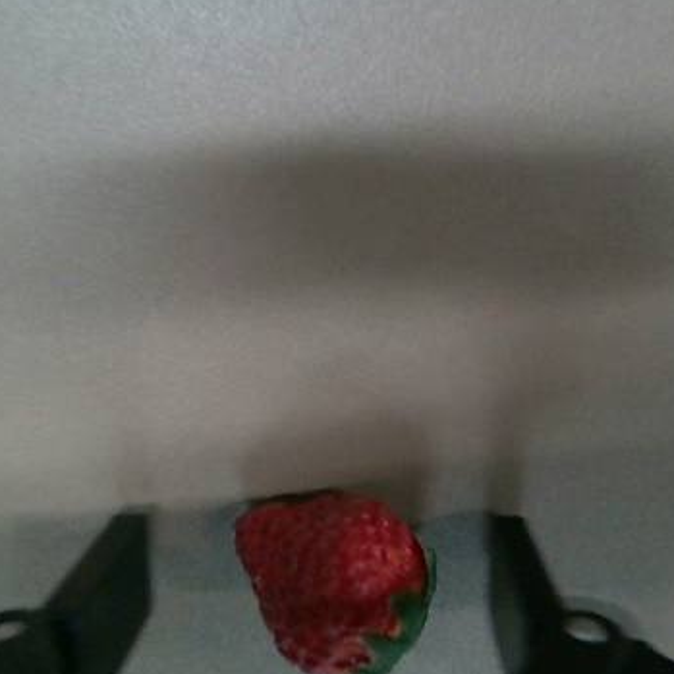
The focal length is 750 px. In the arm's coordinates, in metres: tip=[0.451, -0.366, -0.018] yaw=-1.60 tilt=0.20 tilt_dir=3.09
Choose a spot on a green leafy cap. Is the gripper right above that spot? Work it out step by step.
Green leafy cap: pixel (394, 647)
Spot straight below the gripper: (318, 546)
Error right in the image ≈ 0.016 m
Error up in the image ≈ 0.006 m (measured parallel to the ground, though from here the point appears below the landing spot)
Image right, in the arm's axes = (cos(yaw), sin(yaw)) = (cos(-1.60), sin(-1.60)) = (-0.029, -1.000)
Image up, in the arm's axes = (-sin(yaw), cos(yaw)) = (1.000, -0.029)
Move = error right × image right + error up × image up = 0.016 × (-0.029, -1.000) + 0.006 × (1.000, -0.029) = (0.006, -0.016) m
New position = tip + move = (0.451, -0.366) + (0.006, -0.016) = (0.457, -0.382) m
Distance to move = √(0.006² + (-0.016)²) = 0.017 m
Lined up (within 0.02 m)? 0.017 < 0.02, so yes
